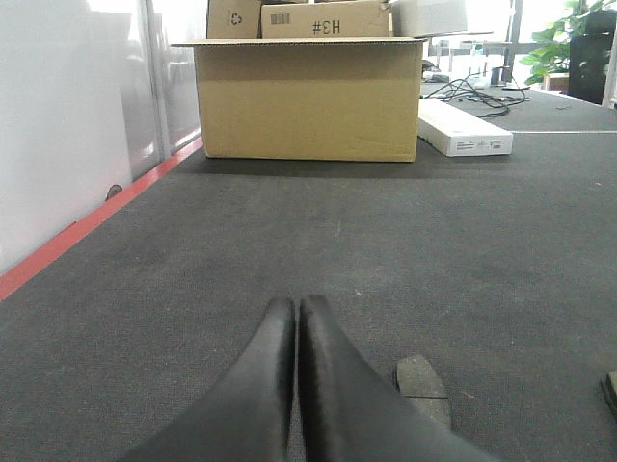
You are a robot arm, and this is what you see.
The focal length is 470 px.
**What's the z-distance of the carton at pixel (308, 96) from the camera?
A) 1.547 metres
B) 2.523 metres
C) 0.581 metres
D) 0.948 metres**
D

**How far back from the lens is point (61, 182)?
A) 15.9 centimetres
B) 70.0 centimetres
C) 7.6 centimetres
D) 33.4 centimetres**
B

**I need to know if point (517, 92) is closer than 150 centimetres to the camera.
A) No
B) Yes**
A

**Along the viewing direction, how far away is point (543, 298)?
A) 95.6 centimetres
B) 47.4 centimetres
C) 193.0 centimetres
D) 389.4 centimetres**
B

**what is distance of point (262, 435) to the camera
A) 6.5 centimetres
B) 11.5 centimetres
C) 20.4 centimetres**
A

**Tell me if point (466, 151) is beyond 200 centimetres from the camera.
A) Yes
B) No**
B

